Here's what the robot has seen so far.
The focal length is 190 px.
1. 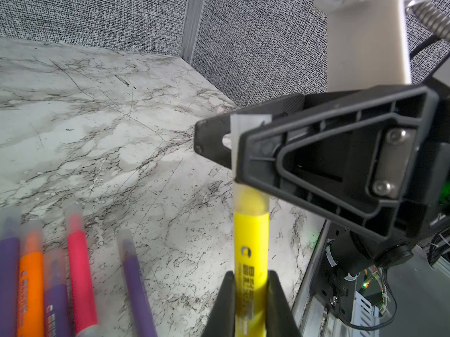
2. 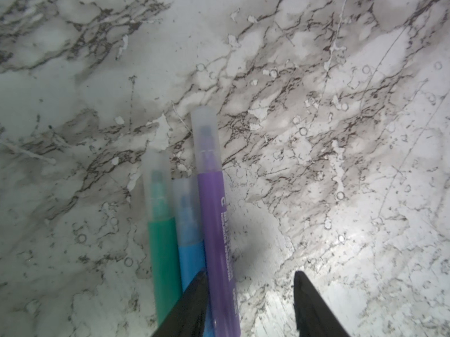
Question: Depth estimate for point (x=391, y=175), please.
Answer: About 11.7 centimetres

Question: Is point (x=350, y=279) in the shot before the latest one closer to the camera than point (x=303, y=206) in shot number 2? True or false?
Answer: False

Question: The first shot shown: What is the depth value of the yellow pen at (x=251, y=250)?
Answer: About 7.2 centimetres

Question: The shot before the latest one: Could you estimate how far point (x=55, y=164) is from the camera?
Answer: About 29.0 centimetres

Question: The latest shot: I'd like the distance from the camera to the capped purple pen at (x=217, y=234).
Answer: About 11.1 centimetres

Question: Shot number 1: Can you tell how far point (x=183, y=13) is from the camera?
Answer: About 70.1 centimetres

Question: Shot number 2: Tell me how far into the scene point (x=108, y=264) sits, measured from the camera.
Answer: About 12.6 centimetres

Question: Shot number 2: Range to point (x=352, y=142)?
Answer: About 11.9 centimetres

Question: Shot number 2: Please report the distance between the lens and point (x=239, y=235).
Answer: About 12.2 centimetres

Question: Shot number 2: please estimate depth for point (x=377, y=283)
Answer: About 11.5 centimetres

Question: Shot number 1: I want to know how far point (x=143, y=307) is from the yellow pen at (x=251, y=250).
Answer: About 19.1 centimetres

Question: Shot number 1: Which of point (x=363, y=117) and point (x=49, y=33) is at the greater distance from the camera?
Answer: Point (x=49, y=33)

